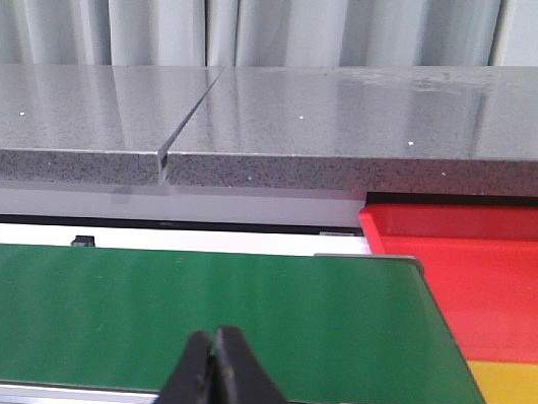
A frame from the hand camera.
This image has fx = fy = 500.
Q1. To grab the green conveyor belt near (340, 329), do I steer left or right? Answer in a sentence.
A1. To bring the tool in line with the green conveyor belt near (340, 329), nudge it right.

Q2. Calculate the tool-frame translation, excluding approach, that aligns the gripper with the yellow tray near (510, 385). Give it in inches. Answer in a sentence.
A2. In the tool frame, pointing the fingers straight at the yellow tray near (510, 385) calls for a shift of 7.6 inches right and 5.5 inches down.

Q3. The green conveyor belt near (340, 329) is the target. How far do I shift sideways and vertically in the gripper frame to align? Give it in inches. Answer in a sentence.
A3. To center the green conveyor belt near (340, 329) on the tool axis, the gripper moves 2.9 inches right and 3.5 inches down.

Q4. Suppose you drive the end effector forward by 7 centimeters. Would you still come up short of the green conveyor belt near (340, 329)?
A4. yes

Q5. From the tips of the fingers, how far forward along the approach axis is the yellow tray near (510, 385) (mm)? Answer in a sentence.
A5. Measured along the approach axis, the fingertips are short of the yellow tray near (510, 385) by 177 millimeters.

